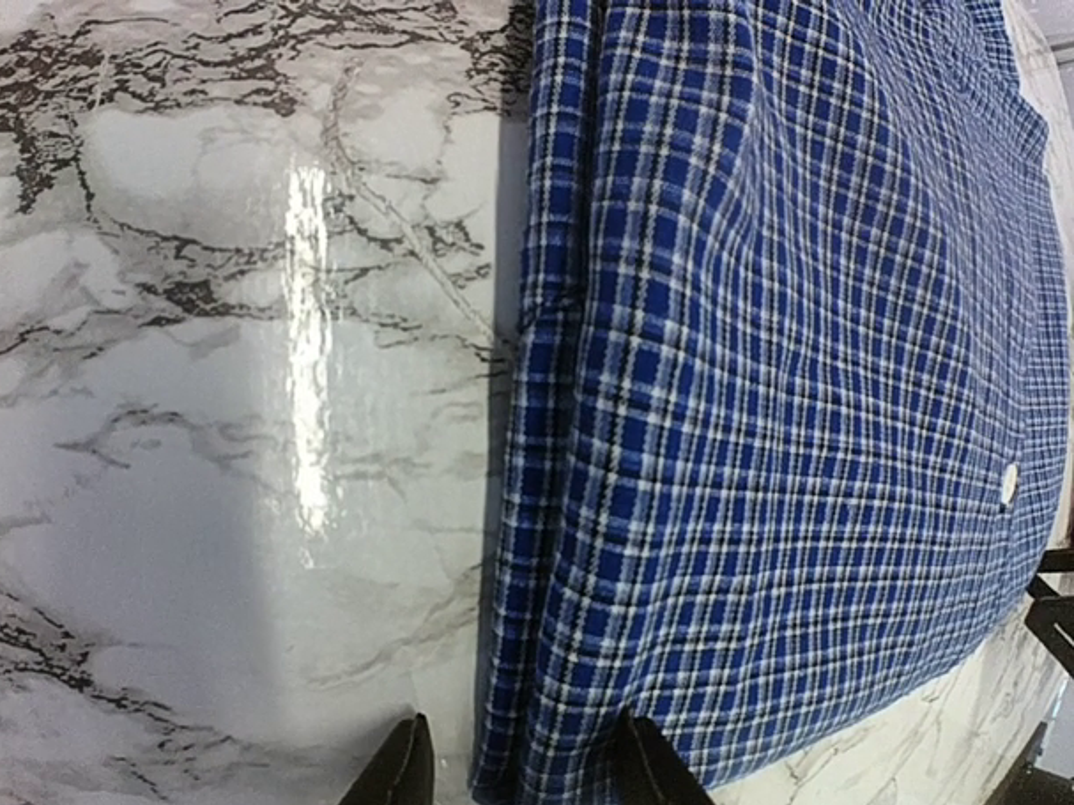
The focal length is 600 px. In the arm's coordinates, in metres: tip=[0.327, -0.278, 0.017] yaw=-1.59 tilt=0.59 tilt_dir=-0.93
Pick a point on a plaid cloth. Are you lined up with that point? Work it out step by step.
Plaid cloth: at (793, 363)
Going straight down, the gripper lands at: (524, 747)
Error right in the image ≈ 0.052 m
Error up in the image ≈ 0.065 m
Image right, in the arm's axes = (cos(yaw), sin(yaw)) = (cos(-1.59), sin(-1.59)) = (-0.019, -1.000)
Image up, in the arm's axes = (-sin(yaw), cos(yaw)) = (1.000, -0.019)
Move = error right × image right + error up × image up = 0.052 × (-0.019, -1.000) + 0.065 × (1.000, -0.019) = (0.064, -0.053) m
Target = tip + move = (0.327, -0.278) + (0.064, -0.053) = (0.391, -0.331) m
Distance to move = √(0.064² + (-0.053)²) = 0.083 m
Lined up (within 0.02 m)? 0.083 ≥ 0.02, so no
